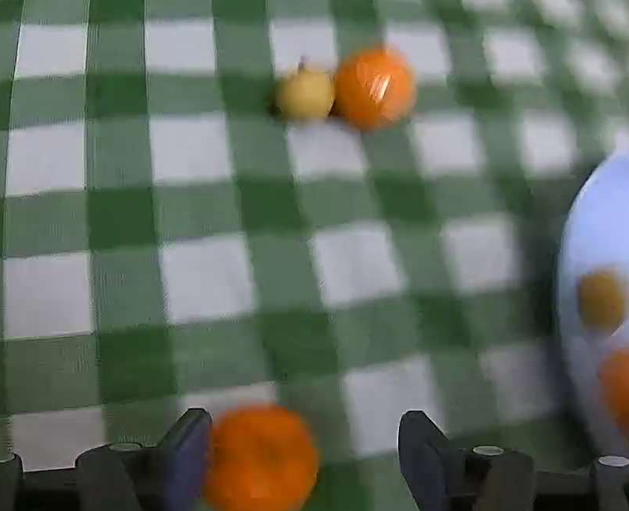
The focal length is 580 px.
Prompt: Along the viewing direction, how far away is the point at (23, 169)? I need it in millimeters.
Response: 211 mm.

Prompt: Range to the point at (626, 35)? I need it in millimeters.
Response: 350 mm.

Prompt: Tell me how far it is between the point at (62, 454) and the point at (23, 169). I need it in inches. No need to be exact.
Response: 4 in.

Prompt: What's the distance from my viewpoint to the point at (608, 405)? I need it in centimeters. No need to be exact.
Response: 21 cm.

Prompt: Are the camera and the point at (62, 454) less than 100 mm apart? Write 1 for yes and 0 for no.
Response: 0

